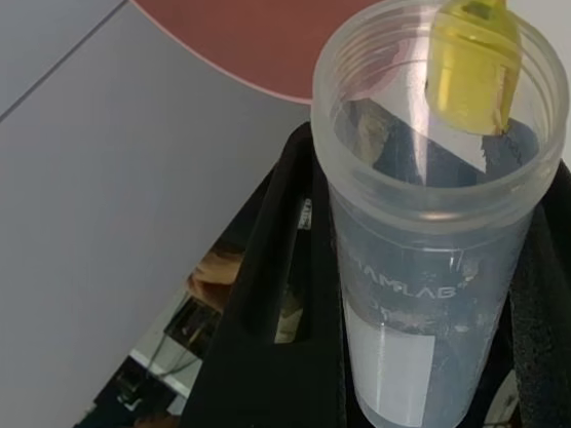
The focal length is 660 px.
How far is pixel x=120, y=90 away from pixel x=91, y=223? [centimeters] Roughly is fine.
11

Quick one: pixel x=229, y=70 or pixel x=114, y=186, which is farther out from the camera?
pixel x=114, y=186

How far does pixel x=120, y=90 lie from the point of view of this shot? [centimeters] Roughly is fine.
45

Which is at a greater distance from the camera, pixel x=108, y=180 or pixel x=317, y=417?
pixel x=108, y=180

How far from the camera would you say pixel x=10, y=294 is? [centimeters] Roughly is fine.
47

